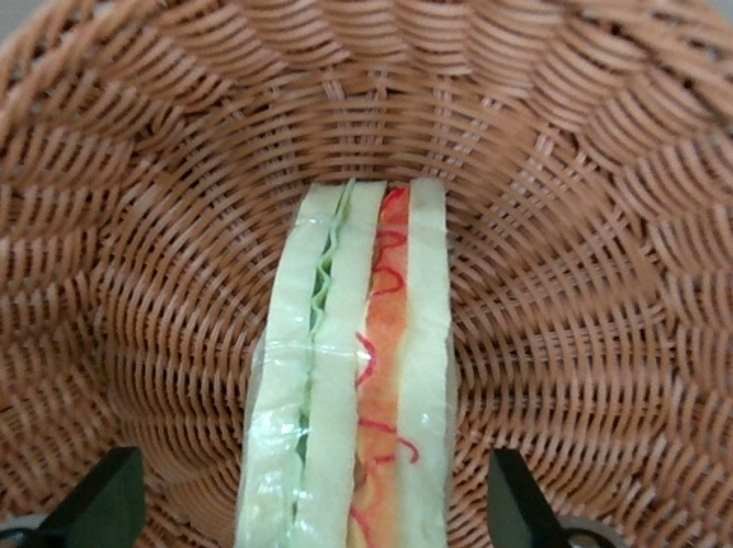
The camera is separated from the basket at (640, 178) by 18.3 cm.
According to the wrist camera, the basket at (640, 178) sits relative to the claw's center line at 7.7 cm up.
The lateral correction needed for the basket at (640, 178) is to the right.
